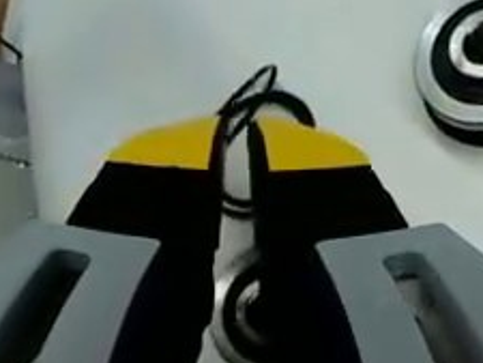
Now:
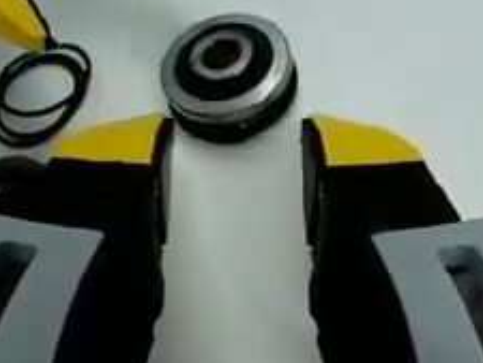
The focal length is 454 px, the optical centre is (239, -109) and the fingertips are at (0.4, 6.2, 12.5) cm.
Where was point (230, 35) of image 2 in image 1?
out of view
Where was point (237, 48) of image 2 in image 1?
out of view
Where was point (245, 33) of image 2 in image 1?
out of view
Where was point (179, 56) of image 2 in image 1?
[434, 52]
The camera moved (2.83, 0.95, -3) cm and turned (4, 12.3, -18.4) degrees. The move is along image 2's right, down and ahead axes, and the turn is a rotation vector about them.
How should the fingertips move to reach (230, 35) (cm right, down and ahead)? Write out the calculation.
In image 1: out of view, so can't triangulate
Estimated depth ≈ 14.2 cm
Right of the camera ≈ -0.3 cm
Down from the camera ≈ 4.7 cm
From the fingertips = (right, down, depth) - fingertips = (-0.3, 4.7, 14.2) - (0.4, 6.2, 12.5) = (-0.7, -1.5, 1.7) cm
Between the fingers? no
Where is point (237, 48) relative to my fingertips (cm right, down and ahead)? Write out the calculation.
In image 1: out of view, so can't triangulate
Estimated depth ≈ 13.7 cm
Right of the camera ≈ -0.1 cm
Down from the camera ≈ 4.9 cm
From the fingertips = (right, down, depth) - fingertips = (-0.1, 4.9, 13.7) - (0.4, 6.2, 12.5) = (-0.5, -1.3, 1.2) cm
Between the fingers? maybe
